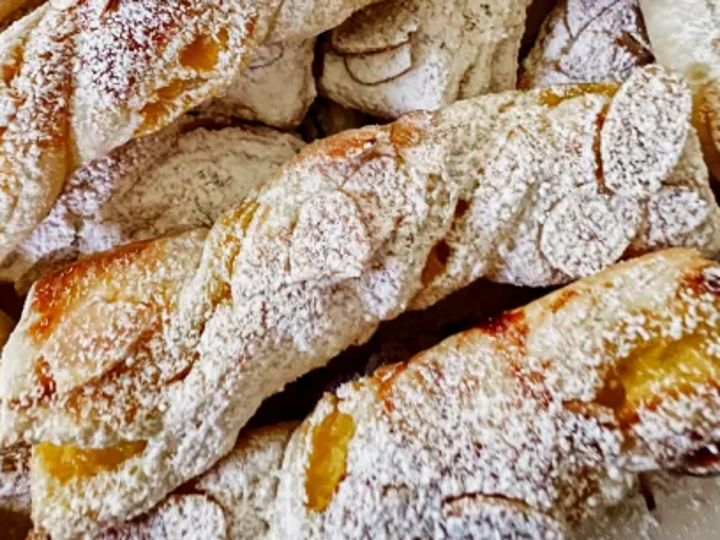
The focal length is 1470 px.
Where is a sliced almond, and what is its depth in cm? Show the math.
Pixel: (645, 131)
Opposite edges: (625, 193), (664, 71)
Apparent span = sqrt((664 - 625)^2 + (193 - 71)^2) = 128 px
Physical span: about 1.8 cm
Distance from the camera = focal length * physical span / apparent span = 1470 * 1.8 / 128 = 20.7 cm
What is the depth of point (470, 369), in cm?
20.4
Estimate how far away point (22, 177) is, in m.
0.208
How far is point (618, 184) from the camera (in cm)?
20.7
